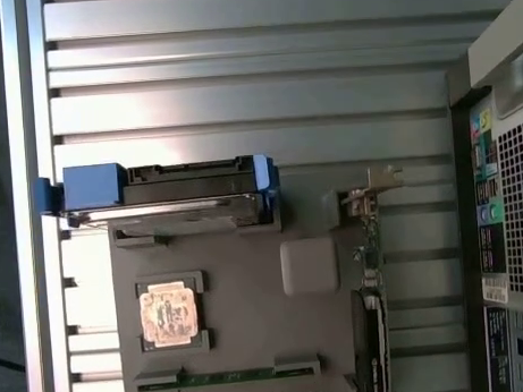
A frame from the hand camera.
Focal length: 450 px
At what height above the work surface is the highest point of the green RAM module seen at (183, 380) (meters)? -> 0.030 m.
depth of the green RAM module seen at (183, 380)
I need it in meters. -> 0.350 m.
